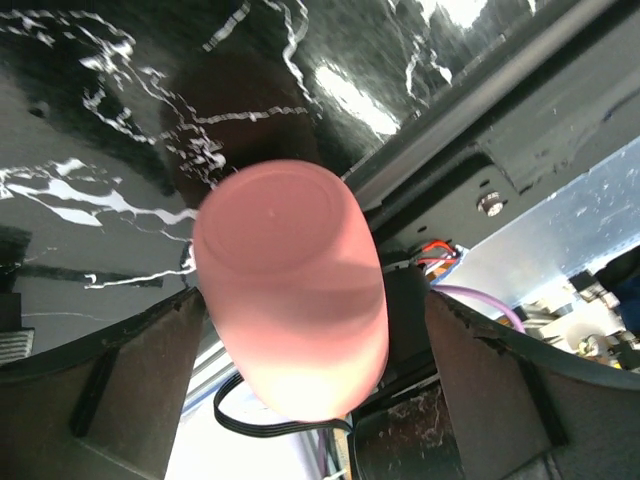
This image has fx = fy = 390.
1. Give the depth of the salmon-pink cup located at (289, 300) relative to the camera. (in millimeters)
114 mm
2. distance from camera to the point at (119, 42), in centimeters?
9.2 cm
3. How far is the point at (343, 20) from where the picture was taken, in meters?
0.109 m
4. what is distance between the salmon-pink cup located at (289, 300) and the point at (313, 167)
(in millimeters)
46 mm
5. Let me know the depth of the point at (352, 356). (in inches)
5.2 in
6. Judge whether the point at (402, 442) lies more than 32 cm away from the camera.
nope
